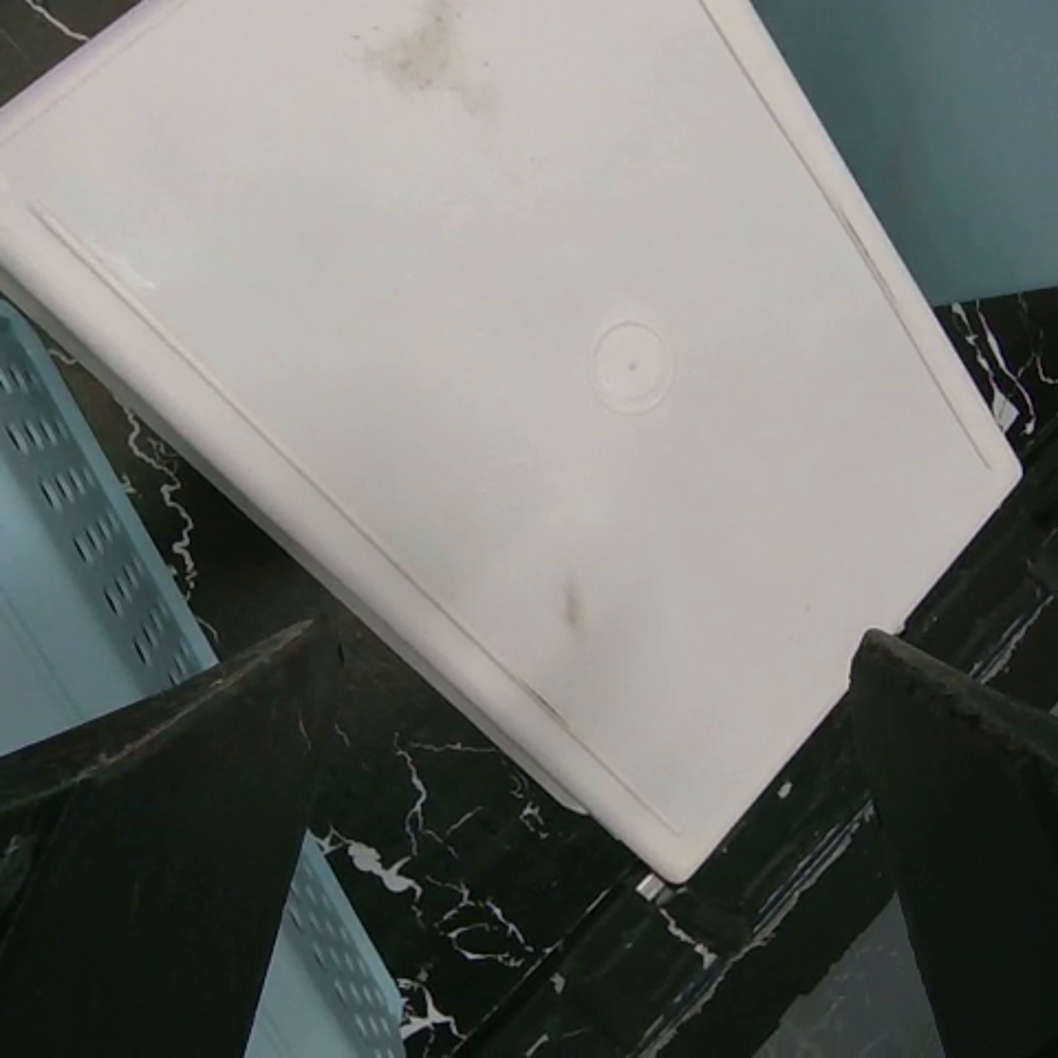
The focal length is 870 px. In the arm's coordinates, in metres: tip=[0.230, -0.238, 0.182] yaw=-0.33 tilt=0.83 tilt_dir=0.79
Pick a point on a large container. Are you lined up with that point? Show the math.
Large container: pixel (51, 618)
Spot straight below the gripper: (455, 565)
Offset right in the image ≈ -0.092 m
Offset up in the image ≈ -0.006 m
Image right, in the arm's axes = (cos(yaw), sin(yaw)) = (cos(-0.33), sin(-0.33)) = (0.946, -0.324)
Image up, in the arm's axes = (-sin(yaw), cos(yaw)) = (0.324, 0.946)
Move = offset right × image right + offset up × image up = -0.092 × (0.946, -0.324) + (-0.006) × (0.324, 0.946) = (-0.089, 0.024) m
Goal = tip + move = (0.230, -0.238) + (-0.089, 0.024) = (0.141, -0.214) m
Distance to move = √((-0.089)² + 0.024²) = 0.092 m
Lined up (within 0.02 m)? 0.092 ≥ 0.02, so no
